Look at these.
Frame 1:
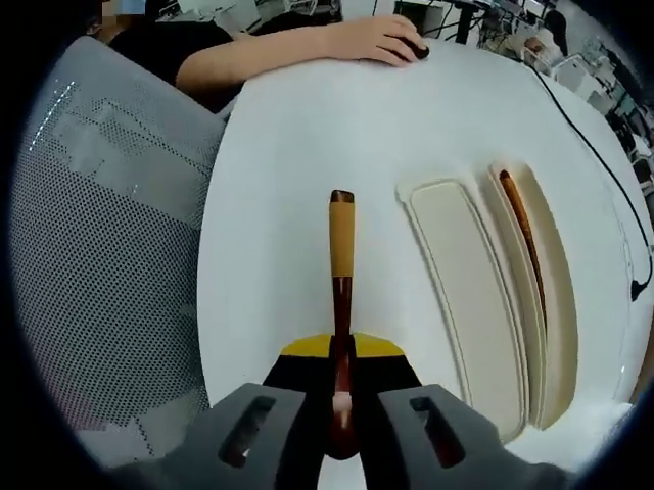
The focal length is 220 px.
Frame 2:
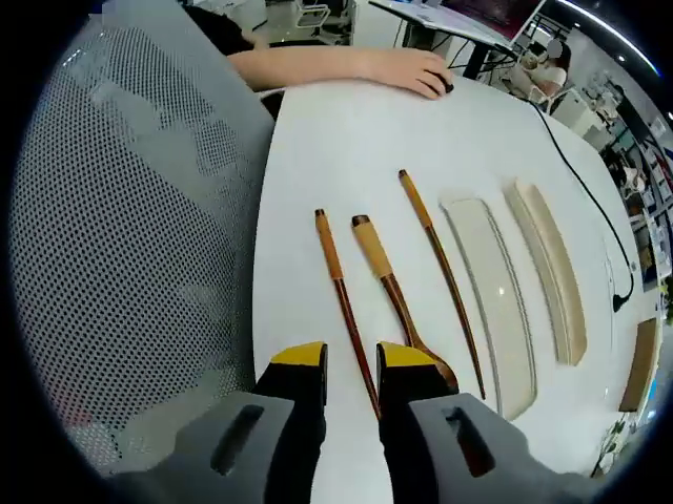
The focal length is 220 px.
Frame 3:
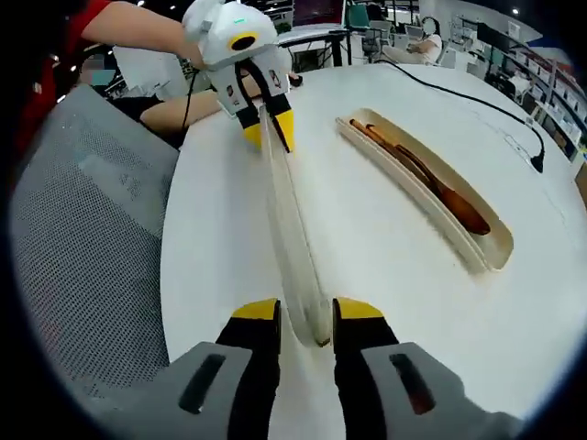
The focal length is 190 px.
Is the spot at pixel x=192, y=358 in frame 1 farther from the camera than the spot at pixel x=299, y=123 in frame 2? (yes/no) No
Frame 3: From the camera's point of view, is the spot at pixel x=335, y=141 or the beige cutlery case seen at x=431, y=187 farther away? The spot at pixel x=335, y=141
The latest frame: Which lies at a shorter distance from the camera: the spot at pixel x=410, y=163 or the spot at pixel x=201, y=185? The spot at pixel x=410, y=163
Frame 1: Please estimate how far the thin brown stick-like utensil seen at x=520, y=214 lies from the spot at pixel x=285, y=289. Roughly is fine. Approximately 19 cm
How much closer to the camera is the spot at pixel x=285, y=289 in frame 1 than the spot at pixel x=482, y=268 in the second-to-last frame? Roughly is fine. 3 cm
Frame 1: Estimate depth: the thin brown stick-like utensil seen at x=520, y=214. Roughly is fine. Approximately 13 cm
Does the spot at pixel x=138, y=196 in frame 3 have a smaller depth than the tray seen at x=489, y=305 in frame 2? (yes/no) No
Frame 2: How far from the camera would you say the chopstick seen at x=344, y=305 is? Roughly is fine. Approximately 16 cm
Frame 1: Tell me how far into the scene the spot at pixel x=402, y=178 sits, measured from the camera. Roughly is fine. Approximately 16 cm
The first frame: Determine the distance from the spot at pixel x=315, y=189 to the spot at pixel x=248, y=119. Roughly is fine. Approximately 14 cm
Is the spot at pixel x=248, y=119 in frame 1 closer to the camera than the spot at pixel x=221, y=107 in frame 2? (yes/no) No
